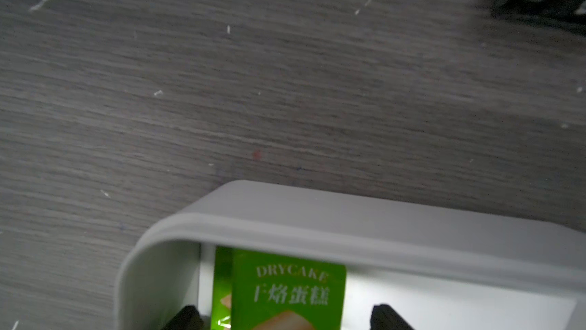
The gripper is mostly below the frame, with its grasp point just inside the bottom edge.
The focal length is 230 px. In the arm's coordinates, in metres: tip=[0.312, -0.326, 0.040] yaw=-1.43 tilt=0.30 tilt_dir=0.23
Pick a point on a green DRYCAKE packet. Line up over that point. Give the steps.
Green DRYCAKE packet: pixel (288, 293)
Spot straight below the gripper: (278, 321)
Offset right in the image: about 0.004 m
Offset up in the image: about 0.015 m
Image right, in the arm's axes = (cos(yaw), sin(yaw)) = (cos(-1.43), sin(-1.43)) = (0.140, -0.990)
Image up, in the arm's axes = (-sin(yaw), cos(yaw)) = (0.990, 0.140)
Move = offset right * image right + offset up * image up = 0.004 * (0.140, -0.990) + 0.015 * (0.990, 0.140) = (0.015, -0.002) m
New position = tip + move = (0.312, -0.326) + (0.015, -0.002) = (0.327, -0.328) m
Length of the move = sqrt(0.015^2 + (-0.002)^2) = 0.015 m
Lined up already (within 0.02 m)? 0.015 < 0.02, so yes
